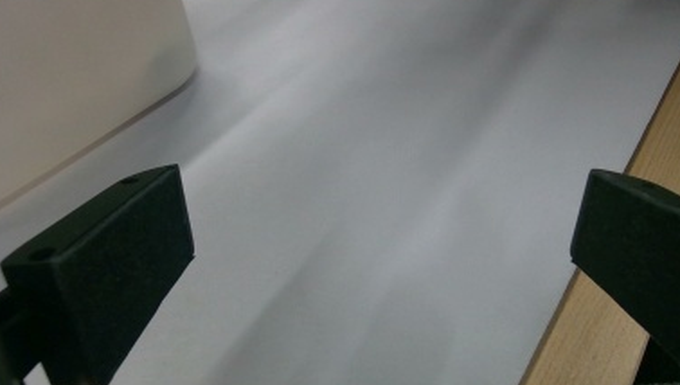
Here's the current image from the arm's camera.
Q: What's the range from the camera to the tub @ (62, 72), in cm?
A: 14.1 cm.
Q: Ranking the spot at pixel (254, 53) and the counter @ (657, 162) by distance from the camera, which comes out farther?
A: The spot at pixel (254, 53).
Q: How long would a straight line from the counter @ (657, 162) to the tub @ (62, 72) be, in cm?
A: 23.3 cm.
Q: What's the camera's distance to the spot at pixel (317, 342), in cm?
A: 12.4 cm.
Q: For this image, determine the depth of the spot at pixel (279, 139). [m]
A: 0.171 m.
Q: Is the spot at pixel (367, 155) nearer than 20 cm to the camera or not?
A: Yes.
